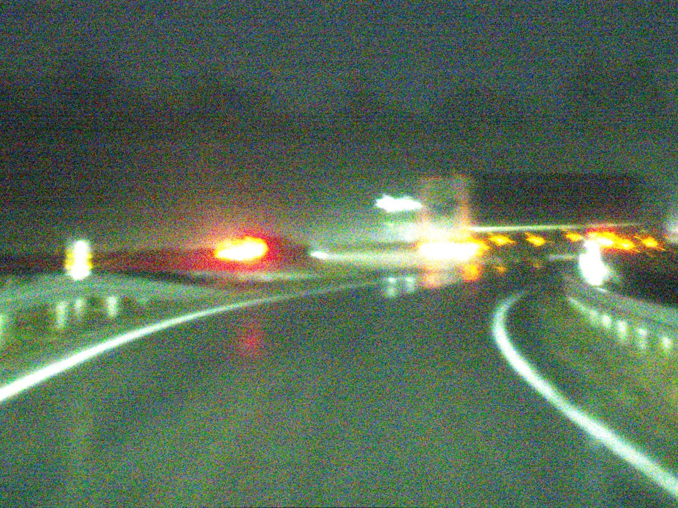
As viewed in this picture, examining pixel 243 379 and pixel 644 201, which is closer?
pixel 243 379

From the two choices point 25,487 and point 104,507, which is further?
point 25,487

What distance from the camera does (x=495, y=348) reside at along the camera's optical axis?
1847cm

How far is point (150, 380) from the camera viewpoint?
46.2 ft

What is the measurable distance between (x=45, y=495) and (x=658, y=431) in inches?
199

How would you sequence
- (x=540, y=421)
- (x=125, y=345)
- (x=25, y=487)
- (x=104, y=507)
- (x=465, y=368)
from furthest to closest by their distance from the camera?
(x=125, y=345) > (x=465, y=368) > (x=540, y=421) > (x=25, y=487) > (x=104, y=507)

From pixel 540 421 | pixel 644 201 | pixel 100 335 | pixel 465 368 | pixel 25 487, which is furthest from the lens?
pixel 644 201

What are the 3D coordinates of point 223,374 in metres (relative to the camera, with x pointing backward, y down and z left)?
(-14.31, 1.18, 1.14)

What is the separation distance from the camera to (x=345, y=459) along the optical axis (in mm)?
9664

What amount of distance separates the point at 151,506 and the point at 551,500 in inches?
89.5

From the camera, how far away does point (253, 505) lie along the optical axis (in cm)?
806

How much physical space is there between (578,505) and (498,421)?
341cm

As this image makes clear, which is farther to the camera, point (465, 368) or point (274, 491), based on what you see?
point (465, 368)

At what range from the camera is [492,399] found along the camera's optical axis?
42.8 ft

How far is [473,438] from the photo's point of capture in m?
10.5

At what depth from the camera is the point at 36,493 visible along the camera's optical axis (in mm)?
8046

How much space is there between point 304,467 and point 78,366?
267 inches

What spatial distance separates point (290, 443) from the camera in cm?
1032

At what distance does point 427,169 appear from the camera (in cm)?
6282

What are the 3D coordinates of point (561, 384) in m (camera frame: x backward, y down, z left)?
(-14.27, 1.27, -2.18)

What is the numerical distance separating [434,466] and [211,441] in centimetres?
179

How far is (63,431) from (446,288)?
52.0 m

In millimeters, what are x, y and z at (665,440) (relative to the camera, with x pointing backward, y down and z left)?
(-10851, 1380, -2424)
